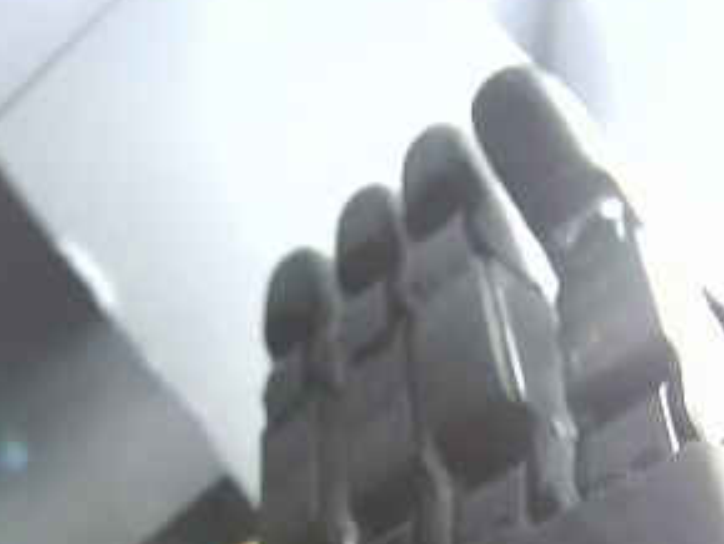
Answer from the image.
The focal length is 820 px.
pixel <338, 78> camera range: 10 inches.
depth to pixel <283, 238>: 10 inches.
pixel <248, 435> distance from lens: 9 inches.
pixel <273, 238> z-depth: 10 inches.
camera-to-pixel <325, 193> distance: 10 inches.
